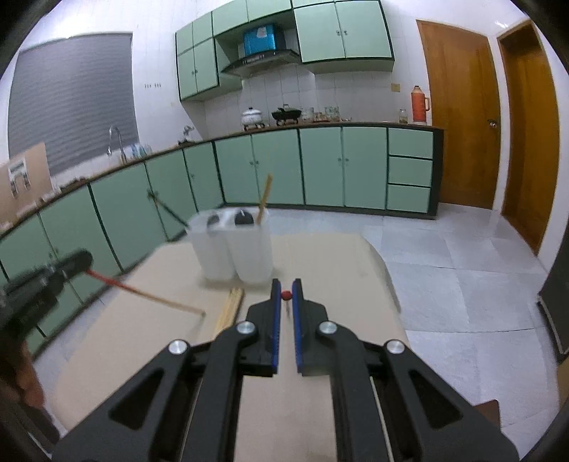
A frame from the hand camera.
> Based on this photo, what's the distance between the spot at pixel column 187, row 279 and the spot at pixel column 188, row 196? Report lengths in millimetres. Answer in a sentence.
A string stretched from the spot at pixel column 187, row 279 to the spot at pixel column 188, row 196 would measure 1618 millimetres.
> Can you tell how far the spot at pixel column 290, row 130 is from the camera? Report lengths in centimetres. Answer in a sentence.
The spot at pixel column 290, row 130 has a depth from the camera of 169.0 centimetres.
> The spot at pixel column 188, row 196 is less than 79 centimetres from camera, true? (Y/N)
N
